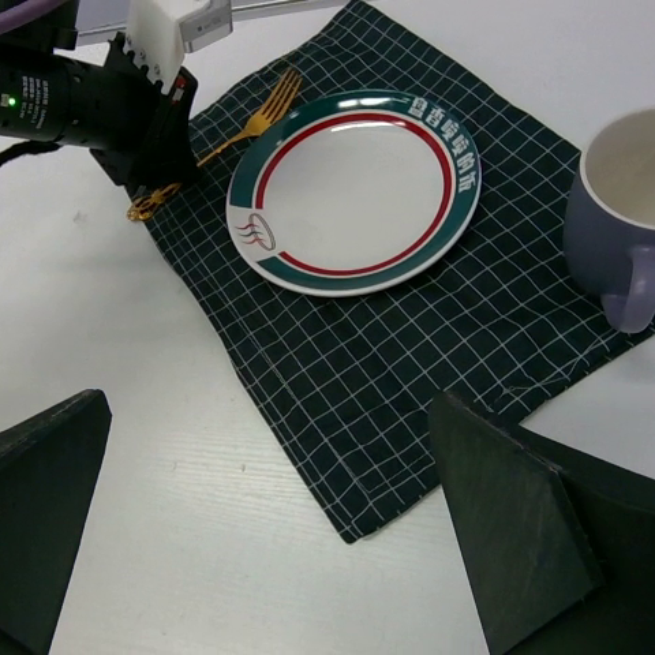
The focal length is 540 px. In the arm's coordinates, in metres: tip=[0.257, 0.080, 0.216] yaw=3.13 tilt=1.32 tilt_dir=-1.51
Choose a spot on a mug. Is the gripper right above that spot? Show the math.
Mug: pixel (639, 205)
Spot straight below the gripper: (365, 503)
Error right in the picture ≈ 0.189 m
Error up in the picture ≈ 0.168 m
Picture right, in the arm's axes = (cos(yaw), sin(yaw)) = (cos(3.13), sin(3.13)) = (-1.000, 0.012)
Picture up, in the arm's axes = (-sin(yaw), cos(yaw)) = (-0.012, -1.000)
Move = error right × picture right + error up × picture up = 0.189 × (-1.000, 0.012) + 0.168 × (-0.012, -1.000) = (-0.191, -0.166) m
Target = tip + move = (0.257, 0.080) + (-0.191, -0.166) = (0.066, -0.086) m
Distance to move = √((-0.191)² + (-0.166)²) = 0.253 m
Lined up (within 0.02 m)? 0.253 ≥ 0.02, so no
